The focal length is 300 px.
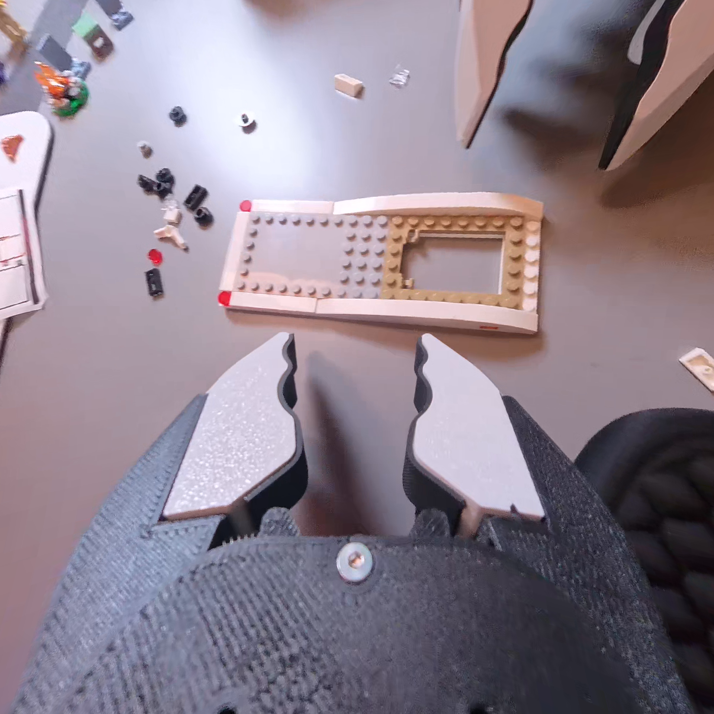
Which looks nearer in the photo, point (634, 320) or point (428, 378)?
point (428, 378)

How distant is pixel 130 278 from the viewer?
7.30 inches

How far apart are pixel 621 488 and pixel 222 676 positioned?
133 mm

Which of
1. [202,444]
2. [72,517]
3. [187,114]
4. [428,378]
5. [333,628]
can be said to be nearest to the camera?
[333,628]

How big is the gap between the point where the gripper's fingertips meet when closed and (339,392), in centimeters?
2.9

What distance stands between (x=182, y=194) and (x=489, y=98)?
17.9cm

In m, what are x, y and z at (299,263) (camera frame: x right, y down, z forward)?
(-0.032, -0.052, 0.166)

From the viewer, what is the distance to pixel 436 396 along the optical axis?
91 millimetres

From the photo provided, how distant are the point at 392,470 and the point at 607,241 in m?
0.147

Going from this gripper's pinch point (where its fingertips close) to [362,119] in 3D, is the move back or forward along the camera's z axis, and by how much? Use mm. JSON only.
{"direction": "forward", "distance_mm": 34}

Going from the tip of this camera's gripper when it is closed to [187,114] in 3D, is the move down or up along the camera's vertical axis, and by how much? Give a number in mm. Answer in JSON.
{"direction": "up", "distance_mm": 156}

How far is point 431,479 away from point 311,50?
0.266 m

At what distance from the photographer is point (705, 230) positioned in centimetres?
13.4

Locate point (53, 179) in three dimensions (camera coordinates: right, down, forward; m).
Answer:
(-0.217, -0.127, 0.214)

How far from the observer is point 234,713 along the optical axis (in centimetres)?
3.8

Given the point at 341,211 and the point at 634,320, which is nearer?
the point at 634,320

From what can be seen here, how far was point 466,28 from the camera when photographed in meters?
0.113

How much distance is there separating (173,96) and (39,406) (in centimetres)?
22.2

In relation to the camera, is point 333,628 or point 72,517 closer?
point 333,628

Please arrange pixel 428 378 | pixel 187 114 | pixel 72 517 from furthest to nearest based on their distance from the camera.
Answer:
1. pixel 187 114
2. pixel 72 517
3. pixel 428 378

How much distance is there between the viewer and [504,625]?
4.3 cm

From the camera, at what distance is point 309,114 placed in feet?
0.612

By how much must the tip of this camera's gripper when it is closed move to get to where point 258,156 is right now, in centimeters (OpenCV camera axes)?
(-6.1, -11.6, 4.3)

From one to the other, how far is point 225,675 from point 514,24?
189 mm

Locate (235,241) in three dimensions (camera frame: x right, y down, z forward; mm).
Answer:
(-71, -67, 174)

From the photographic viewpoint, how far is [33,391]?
0.181m

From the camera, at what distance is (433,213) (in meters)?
0.155
